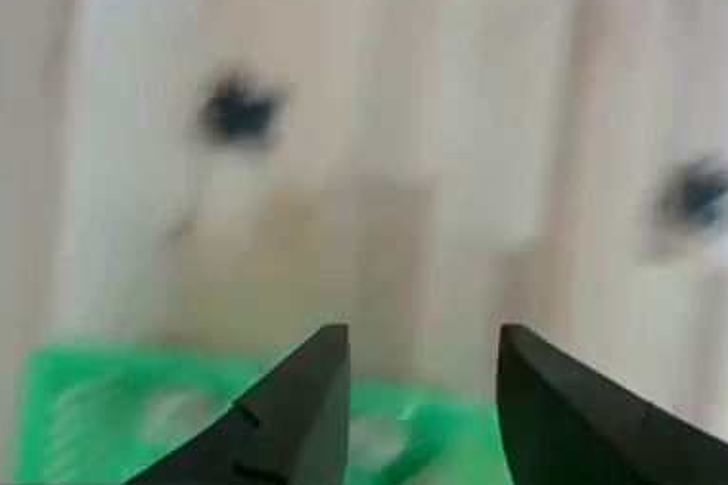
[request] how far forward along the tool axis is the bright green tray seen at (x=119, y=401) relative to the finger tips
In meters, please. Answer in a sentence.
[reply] The gripper's remaining advance to be level with the bright green tray seen at (x=119, y=401) is 0.090 meters.
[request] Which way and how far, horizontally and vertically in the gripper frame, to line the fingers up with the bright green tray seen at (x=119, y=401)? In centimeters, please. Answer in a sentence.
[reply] The alignment correction needed for the bright green tray seen at (x=119, y=401) in the tool frame is 10.0 centimeters to the left and 6.9 centimeters down.
